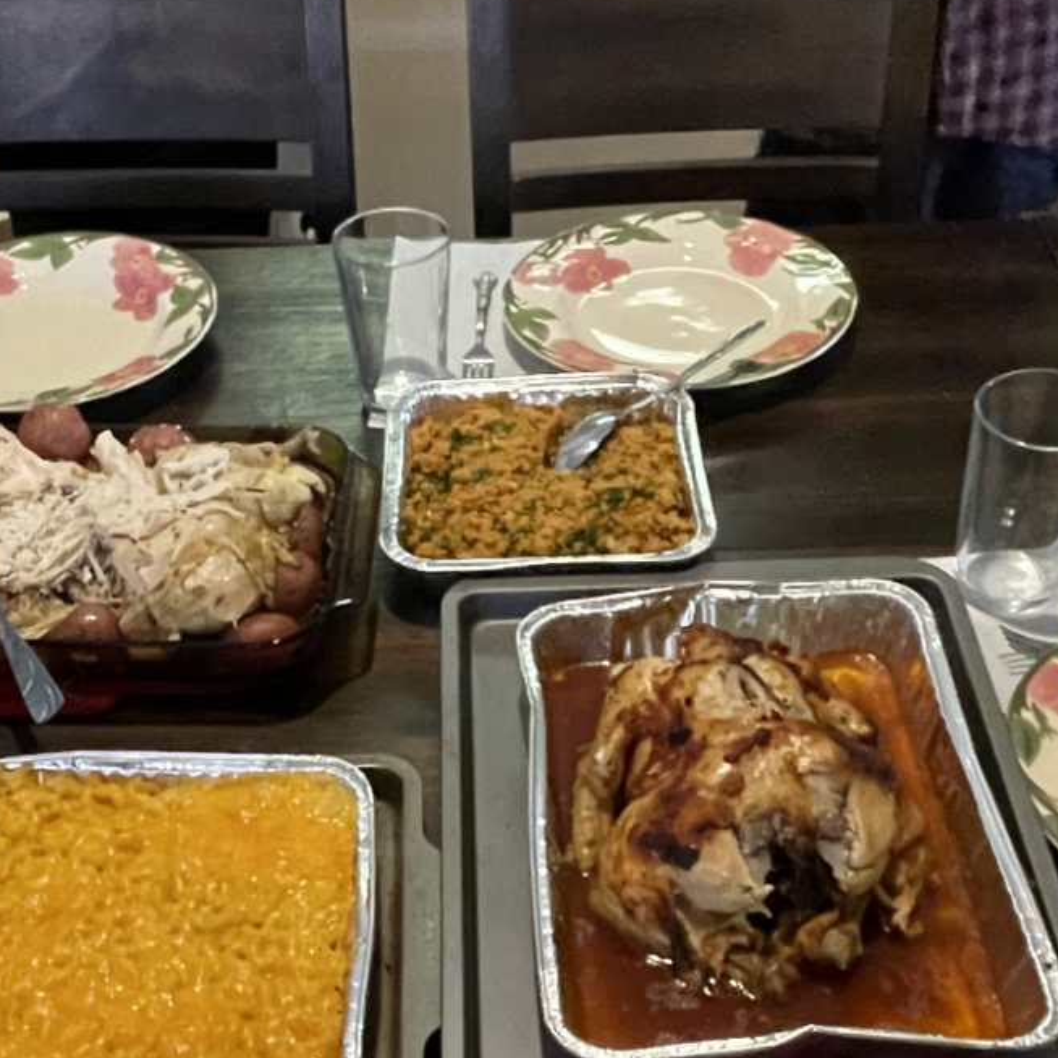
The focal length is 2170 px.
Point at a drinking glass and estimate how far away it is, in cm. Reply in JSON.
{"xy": [1036, 494], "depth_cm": 123.4}
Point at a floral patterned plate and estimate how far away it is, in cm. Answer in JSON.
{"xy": [680, 292], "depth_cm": 155.0}
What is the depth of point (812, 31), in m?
1.683
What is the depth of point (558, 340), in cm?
149.3
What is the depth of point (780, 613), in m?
1.197
